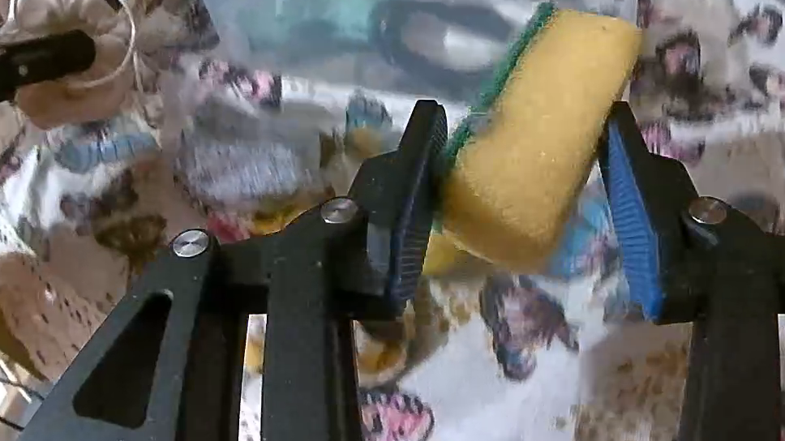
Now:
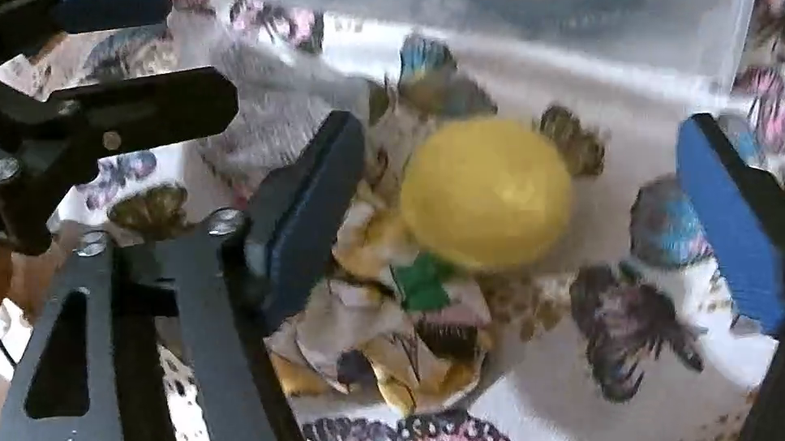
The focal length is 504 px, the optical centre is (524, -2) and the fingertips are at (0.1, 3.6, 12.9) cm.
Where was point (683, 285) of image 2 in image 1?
[570, 292]
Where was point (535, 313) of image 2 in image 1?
[451, 312]
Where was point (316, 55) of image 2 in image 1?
[276, 110]
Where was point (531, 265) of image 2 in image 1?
[449, 275]
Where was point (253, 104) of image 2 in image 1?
[227, 145]
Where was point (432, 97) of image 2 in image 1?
[372, 147]
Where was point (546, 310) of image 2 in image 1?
[459, 310]
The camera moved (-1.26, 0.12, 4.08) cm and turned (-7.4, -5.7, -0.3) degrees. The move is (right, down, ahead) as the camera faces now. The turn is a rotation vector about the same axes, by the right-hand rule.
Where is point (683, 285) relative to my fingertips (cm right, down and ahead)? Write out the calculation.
Same point in image 1: (570, 292)
Lens distortion: significant, but it mostly cancels in the depth
Without the rotation = (570, 292) rotated by (7.4, 5.7, 0.3) degrees = (615, 214)
Disparity in y = 214 − 285 = -71 px
Pixels from centre = 214 − (-2) = 216 px
Depth = (focal length × move down − pixels from centre × move ahead) / disparity = (504 × 0.12 − 216 × 4.08) / (-71) = (60.48 − 881.28) / (-71) = -820.8 / (-71) = 11.6 cm
Right of the camera ≈ 4.3 cm
Down from the camera ≈ 7.8 cm
From the fingertips = (right, down, depth) − fingertips = (4.3, 7.8, 11.6) − (0.1, 3.6, 12.9) = (4.2, 4.2, -1.3) cm
Is that point where the fingertips would close? no
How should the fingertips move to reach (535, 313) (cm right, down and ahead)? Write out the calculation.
Same point in image 1: (451, 312)
Lens distortion: too large to triangulate
Estimated depth ≈ 11.4 cm
Right of the camera ≈ 0.3 cm
Down from the camera ≈ 8.3 cm
From the fingertips = (right, down, depth) − fingertips = (0.3, 8.3, 11.4) − (0.1, 3.6, 12.9) = (0.2, 4.7, -1.5) cm
Is that point where the fingertips would close? no
